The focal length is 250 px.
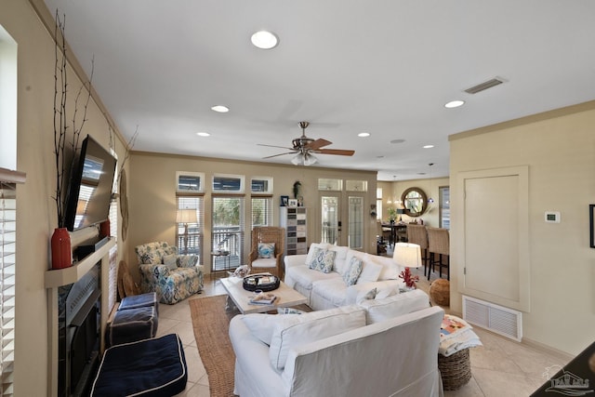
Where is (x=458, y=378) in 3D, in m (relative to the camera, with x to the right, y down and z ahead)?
(1.41, 1.58, 2.22)

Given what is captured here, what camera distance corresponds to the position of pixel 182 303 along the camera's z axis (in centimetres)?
413

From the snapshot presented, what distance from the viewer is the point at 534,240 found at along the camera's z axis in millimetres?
2916

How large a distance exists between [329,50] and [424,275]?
18.8ft

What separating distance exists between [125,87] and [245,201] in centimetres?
389

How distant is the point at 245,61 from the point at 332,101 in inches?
39.9

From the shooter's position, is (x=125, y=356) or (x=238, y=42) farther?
(x=125, y=356)

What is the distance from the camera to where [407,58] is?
69.2 inches

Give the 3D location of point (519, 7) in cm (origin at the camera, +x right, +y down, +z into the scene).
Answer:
(113, -97, 130)

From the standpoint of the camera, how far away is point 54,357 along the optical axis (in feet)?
4.59

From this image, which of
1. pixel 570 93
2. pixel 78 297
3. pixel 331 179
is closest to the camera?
pixel 78 297

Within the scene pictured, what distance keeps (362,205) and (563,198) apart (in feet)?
16.5

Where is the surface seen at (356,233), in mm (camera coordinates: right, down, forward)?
(1756, 1051, 7574)

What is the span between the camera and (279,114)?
2.90 meters

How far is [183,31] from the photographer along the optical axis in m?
1.49

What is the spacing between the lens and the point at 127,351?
2.45 m

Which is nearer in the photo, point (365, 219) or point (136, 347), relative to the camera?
point (136, 347)

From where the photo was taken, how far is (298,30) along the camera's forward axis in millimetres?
1474

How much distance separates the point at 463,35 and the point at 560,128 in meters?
2.20

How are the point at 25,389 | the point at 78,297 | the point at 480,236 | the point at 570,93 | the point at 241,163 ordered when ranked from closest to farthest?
the point at 25,389
the point at 78,297
the point at 570,93
the point at 480,236
the point at 241,163

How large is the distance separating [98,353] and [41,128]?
2.31m

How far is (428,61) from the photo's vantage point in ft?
5.92

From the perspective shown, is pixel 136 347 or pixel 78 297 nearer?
pixel 78 297
